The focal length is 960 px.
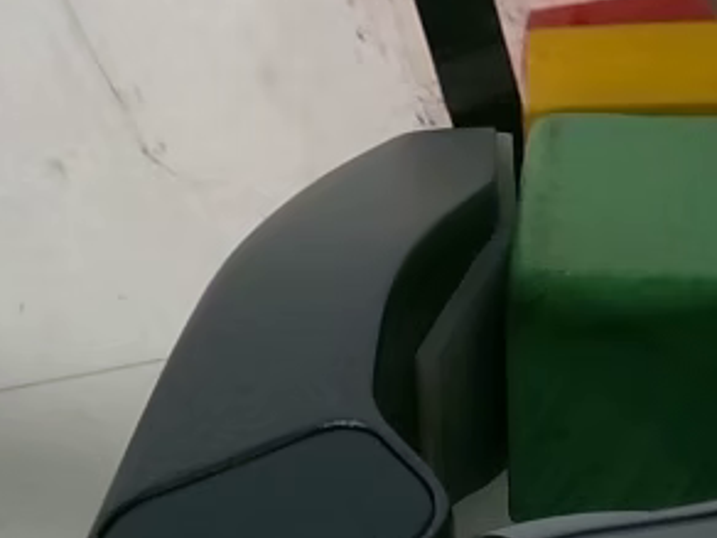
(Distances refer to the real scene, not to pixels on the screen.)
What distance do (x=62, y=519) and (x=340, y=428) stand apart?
28.2 cm

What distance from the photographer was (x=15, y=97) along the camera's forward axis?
0.251 meters

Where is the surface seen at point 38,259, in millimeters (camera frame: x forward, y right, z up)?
(277, -87, 3)

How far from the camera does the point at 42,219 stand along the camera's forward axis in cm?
27.0

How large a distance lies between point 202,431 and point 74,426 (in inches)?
9.57

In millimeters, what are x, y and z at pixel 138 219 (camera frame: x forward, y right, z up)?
(265, -58, 13)

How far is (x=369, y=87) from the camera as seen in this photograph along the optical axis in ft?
0.767

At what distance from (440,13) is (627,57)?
6.3cm

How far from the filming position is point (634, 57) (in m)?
0.170

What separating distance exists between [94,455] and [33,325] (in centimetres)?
5.1

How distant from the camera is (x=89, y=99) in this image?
0.248 m

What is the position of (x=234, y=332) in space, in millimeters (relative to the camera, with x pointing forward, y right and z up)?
(89, -11, -6)

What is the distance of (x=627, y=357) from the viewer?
99 millimetres

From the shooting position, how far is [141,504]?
7.5 cm

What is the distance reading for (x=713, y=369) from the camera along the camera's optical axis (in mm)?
97

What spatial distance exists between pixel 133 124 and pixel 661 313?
181mm

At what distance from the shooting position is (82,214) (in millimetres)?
267
